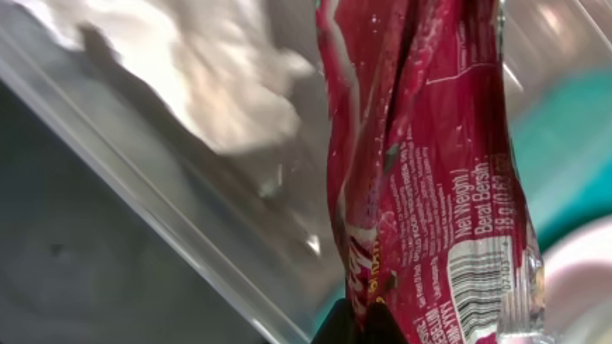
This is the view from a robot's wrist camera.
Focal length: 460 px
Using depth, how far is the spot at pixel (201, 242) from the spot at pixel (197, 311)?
around 4.2 centimeters

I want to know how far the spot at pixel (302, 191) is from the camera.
around 27.2 centimeters

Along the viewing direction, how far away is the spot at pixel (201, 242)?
around 27.9 centimeters

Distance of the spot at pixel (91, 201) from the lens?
around 28.0 centimeters

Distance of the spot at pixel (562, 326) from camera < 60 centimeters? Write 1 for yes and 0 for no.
1

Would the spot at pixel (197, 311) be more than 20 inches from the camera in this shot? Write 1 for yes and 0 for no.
0

